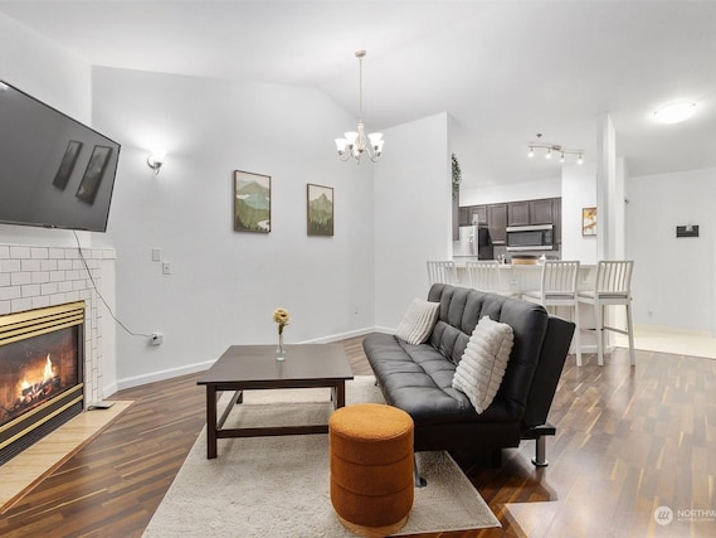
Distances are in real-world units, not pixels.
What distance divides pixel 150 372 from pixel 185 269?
0.99m

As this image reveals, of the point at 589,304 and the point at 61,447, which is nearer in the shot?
the point at 61,447

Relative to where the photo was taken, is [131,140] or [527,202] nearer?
[131,140]

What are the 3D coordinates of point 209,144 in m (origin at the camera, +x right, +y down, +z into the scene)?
(-1.50, -1.25, 3.87)

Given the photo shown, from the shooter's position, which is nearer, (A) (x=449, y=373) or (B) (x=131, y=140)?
(A) (x=449, y=373)

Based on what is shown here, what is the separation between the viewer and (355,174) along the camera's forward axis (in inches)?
218

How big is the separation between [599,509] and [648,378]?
8.37ft

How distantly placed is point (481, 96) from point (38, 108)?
4.17m

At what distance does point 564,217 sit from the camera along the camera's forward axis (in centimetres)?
686

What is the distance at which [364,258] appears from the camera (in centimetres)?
564

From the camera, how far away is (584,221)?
21.7ft

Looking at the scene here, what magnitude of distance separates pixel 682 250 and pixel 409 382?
6841mm

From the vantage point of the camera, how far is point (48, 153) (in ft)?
7.65

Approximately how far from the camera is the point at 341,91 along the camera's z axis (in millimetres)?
4867

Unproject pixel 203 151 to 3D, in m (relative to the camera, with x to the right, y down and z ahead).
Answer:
(-1.54, -1.16, 3.82)

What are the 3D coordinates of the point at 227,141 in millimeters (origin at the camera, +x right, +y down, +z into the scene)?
(-1366, -1321, 4013)

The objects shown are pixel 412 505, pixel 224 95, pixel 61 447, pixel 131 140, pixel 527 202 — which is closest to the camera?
pixel 412 505

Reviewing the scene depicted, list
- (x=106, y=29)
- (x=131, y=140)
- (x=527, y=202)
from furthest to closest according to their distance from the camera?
(x=527, y=202) > (x=131, y=140) > (x=106, y=29)

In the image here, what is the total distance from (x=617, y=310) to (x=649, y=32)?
11.6ft

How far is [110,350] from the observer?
10.5 feet

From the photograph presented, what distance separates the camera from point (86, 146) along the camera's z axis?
2.63m

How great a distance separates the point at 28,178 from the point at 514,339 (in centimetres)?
288

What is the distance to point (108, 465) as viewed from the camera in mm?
2084
